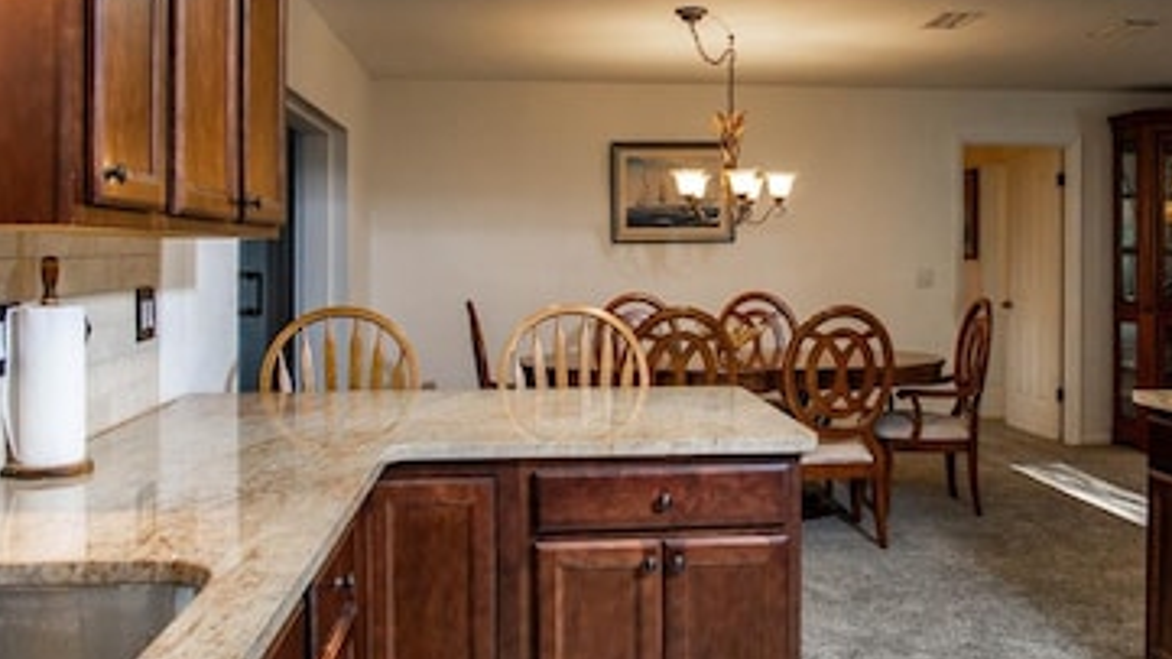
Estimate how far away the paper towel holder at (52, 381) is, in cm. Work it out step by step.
Edge pixels: (46, 256), (46, 478)
Real size ≈ 38.5 cm
Size in pixels = 478 − 256 = 222 px
Focal length ≈ 1140 px
Depth = focal length × real size ÷ size in pixels = 1140 × 38.5 ÷ 222 = 197.7 cm
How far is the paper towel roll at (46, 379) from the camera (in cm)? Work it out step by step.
Edge pixels: (48, 303), (48, 475)
Real size ≈ 29.6 cm
Size in pixels = 475 − 303 = 172 px
Depth = focal length × real size ÷ size in pixels = 1140 × 29.6 ÷ 172 = 196.2 cm
